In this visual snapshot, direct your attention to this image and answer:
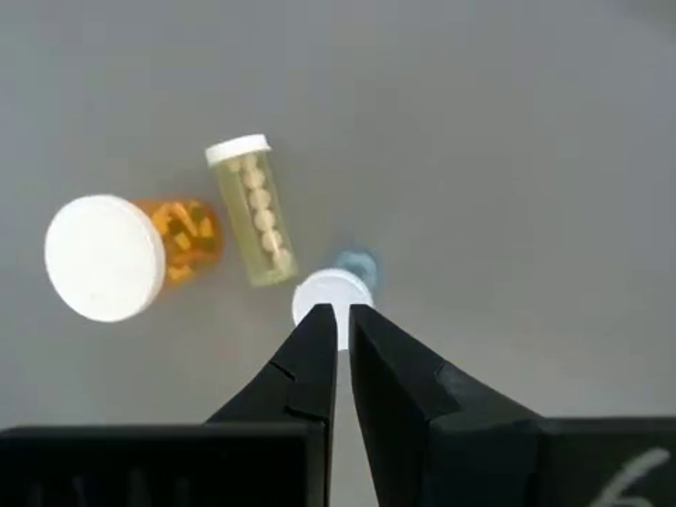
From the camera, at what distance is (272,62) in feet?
0.651

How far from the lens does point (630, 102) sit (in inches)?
7.11

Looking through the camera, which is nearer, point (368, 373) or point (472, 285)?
point (368, 373)

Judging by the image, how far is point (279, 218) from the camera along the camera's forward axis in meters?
0.206

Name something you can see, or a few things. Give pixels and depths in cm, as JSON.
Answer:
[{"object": "blue bottle", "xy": [337, 288], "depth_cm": 16.5}]

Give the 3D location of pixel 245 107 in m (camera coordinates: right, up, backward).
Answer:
(-0.042, 0.066, -0.203)

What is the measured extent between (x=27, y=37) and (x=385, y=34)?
17.6cm

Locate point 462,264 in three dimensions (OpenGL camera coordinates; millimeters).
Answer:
(53, -5, -199)

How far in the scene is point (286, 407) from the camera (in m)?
0.060

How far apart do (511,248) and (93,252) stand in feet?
0.532

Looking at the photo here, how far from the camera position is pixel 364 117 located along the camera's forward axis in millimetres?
196

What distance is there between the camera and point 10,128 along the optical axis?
223mm

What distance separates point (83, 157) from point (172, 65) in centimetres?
6.5

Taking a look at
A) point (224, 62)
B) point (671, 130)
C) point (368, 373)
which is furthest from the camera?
point (224, 62)

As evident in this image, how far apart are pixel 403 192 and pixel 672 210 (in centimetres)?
10.3

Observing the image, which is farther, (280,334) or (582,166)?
(280,334)

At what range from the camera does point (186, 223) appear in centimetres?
19.1

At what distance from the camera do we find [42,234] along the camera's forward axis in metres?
0.229
